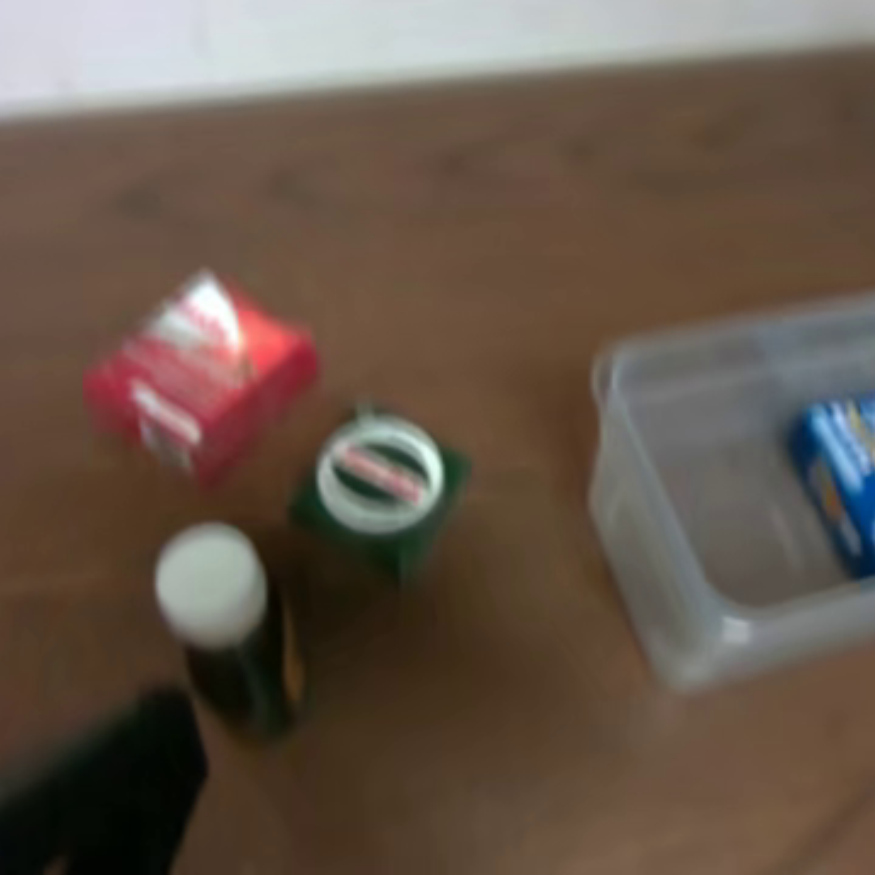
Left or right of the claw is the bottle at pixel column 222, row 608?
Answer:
Left
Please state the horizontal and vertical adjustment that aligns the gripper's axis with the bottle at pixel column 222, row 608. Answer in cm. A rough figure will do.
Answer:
Left 10 cm, then down 8 cm
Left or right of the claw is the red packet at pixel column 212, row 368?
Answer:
Left
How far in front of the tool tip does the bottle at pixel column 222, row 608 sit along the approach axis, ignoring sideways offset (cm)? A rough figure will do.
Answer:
Approximately 12 cm
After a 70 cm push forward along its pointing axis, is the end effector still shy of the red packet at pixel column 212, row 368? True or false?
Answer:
False
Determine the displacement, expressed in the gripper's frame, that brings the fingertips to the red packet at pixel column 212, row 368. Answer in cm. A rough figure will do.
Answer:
Left 16 cm, then down 6 cm, then forward 28 cm
